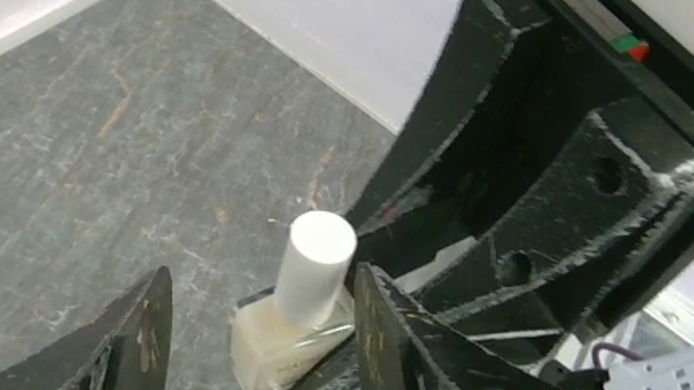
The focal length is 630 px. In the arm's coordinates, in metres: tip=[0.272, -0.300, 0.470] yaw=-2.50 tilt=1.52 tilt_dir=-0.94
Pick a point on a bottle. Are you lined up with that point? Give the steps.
Bottle: at (285, 326)
Where the gripper would land if lowered vertically: (234, 350)
Offset right in the picture ≈ 0.011 m
Offset up in the picture ≈ 0.002 m
Picture right, in the arm's axes = (cos(yaw), sin(yaw)) = (cos(-2.50), sin(-2.50)) = (-0.801, -0.598)
Picture up, in the arm's axes = (-sin(yaw), cos(yaw)) = (0.598, -0.801)
Move = offset right × picture right + offset up × picture up = 0.011 × (-0.801, -0.598) + 0.002 × (0.598, -0.801) = (-0.008, -0.008) m
Goal = tip + move = (0.272, -0.300) + (-0.008, -0.008) = (0.264, -0.308) m
Distance to move = √((-0.008)² + (-0.008)²) = 0.011 m
Lined up (within 0.02 m)? 0.011 < 0.02, so yes
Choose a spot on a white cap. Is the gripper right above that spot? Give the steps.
White cap: at (321, 242)
Where the gripper would land if lowered vertically: (234, 350)
Offset right in the picture ≈ 0.012 m
Offset up in the picture ≈ 0.007 m
Picture right, in the arm's axes = (cos(yaw), sin(yaw)) = (cos(-2.50), sin(-2.50)) = (-0.801, -0.598)
Picture up, in the arm's axes = (-sin(yaw), cos(yaw)) = (0.598, -0.801)
Move = offset right × picture right + offset up × picture up = 0.012 × (-0.801, -0.598) + 0.007 × (0.598, -0.801) = (-0.005, -0.013) m
Goal = tip + move = (0.272, -0.300) + (-0.005, -0.013) = (0.267, -0.313) m
Distance to move = √((-0.005)² + (-0.013)²) = 0.014 m
Lined up (within 0.02 m)? 0.014 < 0.02, so yes
